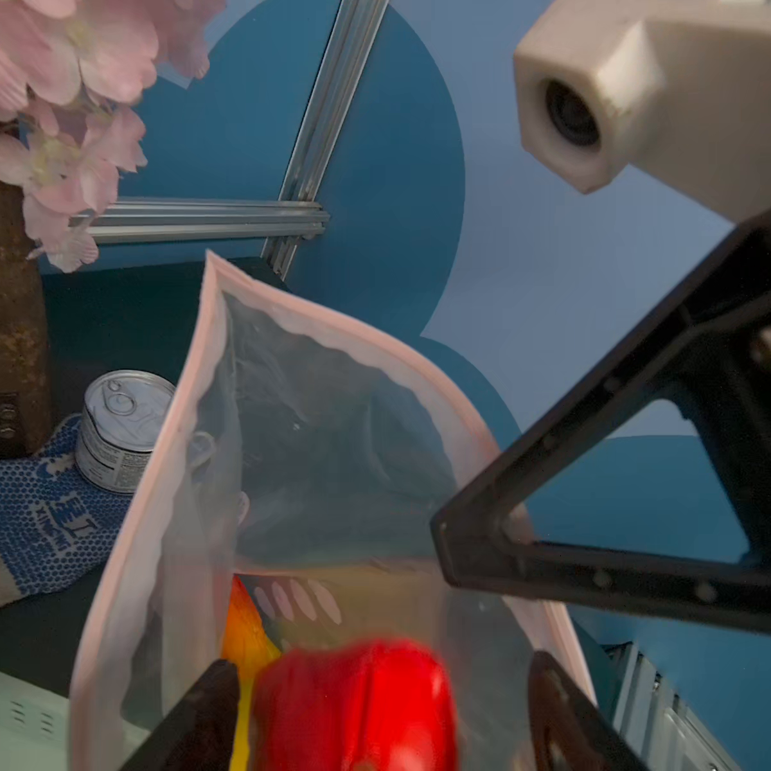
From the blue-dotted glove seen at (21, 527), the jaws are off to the right as seen in the photo.
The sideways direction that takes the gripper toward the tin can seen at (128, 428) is left.
